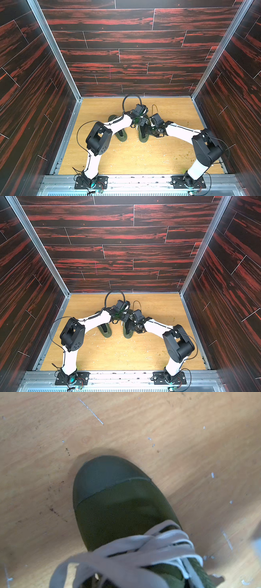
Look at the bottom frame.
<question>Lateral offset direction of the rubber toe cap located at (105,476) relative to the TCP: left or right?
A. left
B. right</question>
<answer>A</answer>
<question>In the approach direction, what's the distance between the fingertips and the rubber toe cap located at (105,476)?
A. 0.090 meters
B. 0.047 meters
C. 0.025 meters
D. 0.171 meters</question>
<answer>A</answer>
